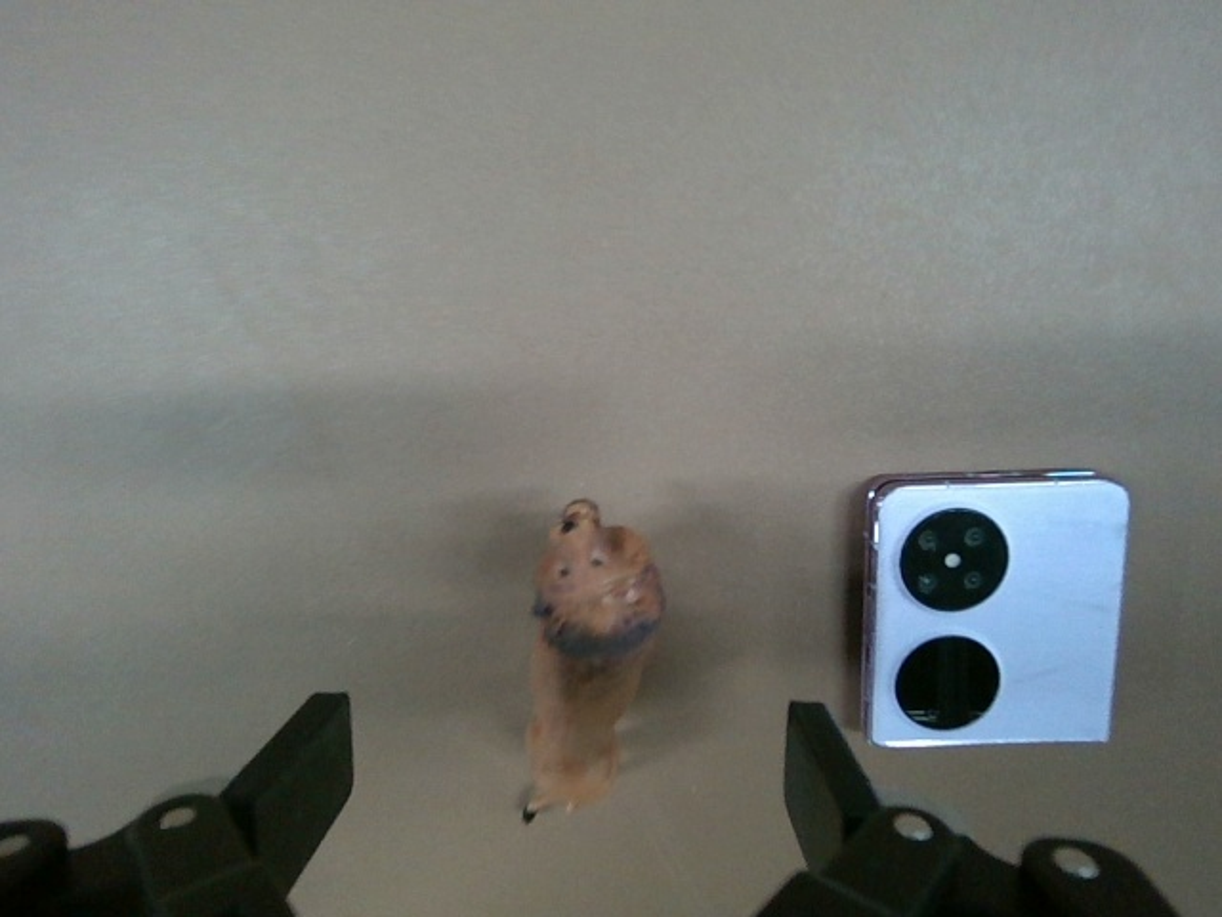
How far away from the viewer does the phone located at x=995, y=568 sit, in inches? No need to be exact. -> 8in
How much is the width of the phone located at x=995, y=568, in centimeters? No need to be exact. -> 7cm
